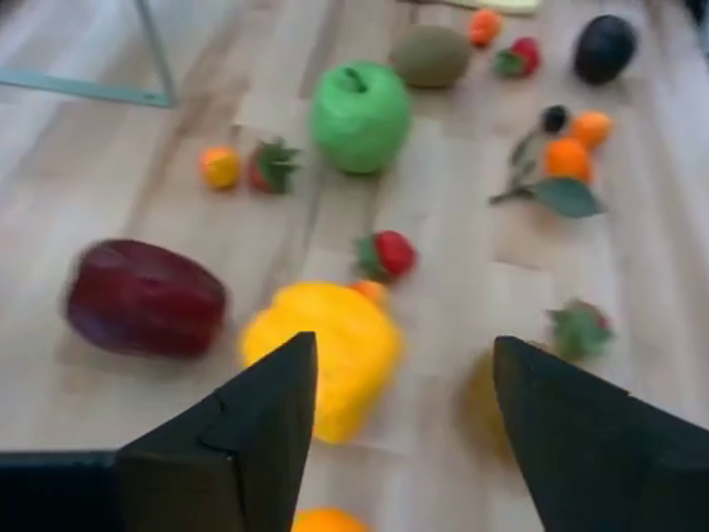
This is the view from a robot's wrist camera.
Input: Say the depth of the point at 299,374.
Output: about 0.09 m
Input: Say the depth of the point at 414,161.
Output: about 0.39 m
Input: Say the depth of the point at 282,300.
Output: about 0.26 m
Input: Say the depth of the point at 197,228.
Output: about 0.34 m
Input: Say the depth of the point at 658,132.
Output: about 0.42 m
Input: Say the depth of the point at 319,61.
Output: about 0.45 m
